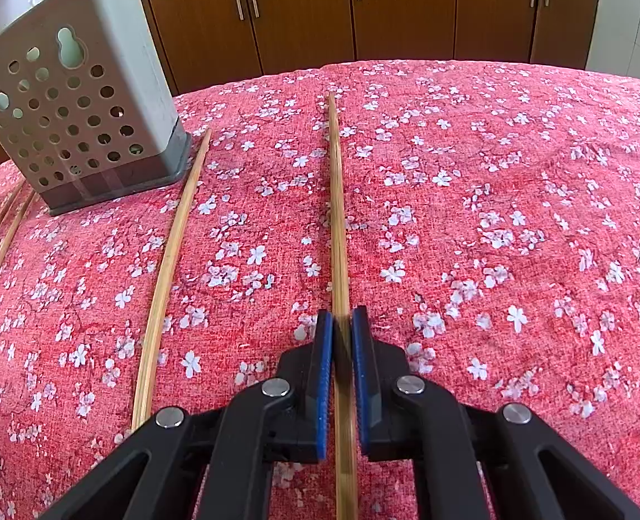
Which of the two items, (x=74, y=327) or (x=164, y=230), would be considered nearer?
(x=74, y=327)

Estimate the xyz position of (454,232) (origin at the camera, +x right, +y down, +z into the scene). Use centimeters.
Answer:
(6.3, -1.3, 15.4)

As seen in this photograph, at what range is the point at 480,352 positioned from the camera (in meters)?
0.117

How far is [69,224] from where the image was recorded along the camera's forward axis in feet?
0.648

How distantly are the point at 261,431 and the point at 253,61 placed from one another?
55.67 inches

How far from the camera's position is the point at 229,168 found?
20.5 centimetres

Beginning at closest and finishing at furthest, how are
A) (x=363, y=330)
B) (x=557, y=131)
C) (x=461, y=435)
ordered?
(x=461, y=435)
(x=363, y=330)
(x=557, y=131)

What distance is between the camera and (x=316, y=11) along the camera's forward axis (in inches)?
40.74

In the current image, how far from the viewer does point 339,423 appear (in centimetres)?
10.7

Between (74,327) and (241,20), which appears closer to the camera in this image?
(74,327)

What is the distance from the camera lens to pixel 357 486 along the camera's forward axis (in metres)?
0.095

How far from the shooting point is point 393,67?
0.271 meters

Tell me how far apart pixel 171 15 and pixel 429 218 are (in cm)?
137.3

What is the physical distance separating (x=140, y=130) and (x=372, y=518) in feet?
0.722

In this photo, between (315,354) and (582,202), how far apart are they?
0.565 feet

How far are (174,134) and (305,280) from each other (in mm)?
142

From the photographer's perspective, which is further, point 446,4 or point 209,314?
point 446,4

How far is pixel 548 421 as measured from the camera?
94 millimetres

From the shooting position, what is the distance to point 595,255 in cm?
13.1

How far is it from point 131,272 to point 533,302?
193 mm

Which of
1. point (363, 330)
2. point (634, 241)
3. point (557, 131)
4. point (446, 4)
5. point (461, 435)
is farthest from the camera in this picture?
point (446, 4)

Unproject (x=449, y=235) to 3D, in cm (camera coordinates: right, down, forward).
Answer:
(6.0, -1.1, 15.3)

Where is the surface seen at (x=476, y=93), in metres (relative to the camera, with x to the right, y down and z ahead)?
(0.125, -0.132, 0.233)
